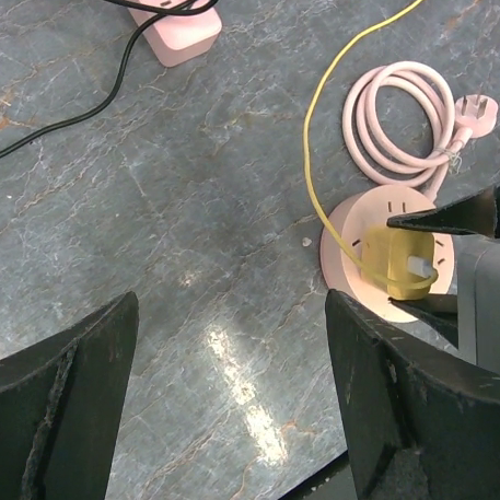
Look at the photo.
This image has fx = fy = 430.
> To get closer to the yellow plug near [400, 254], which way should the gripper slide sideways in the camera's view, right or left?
Right
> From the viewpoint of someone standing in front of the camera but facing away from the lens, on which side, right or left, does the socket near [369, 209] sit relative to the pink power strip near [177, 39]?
Right
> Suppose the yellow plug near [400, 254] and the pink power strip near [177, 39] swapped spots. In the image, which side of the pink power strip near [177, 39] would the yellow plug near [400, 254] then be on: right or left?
Left
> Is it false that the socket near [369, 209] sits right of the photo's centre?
No
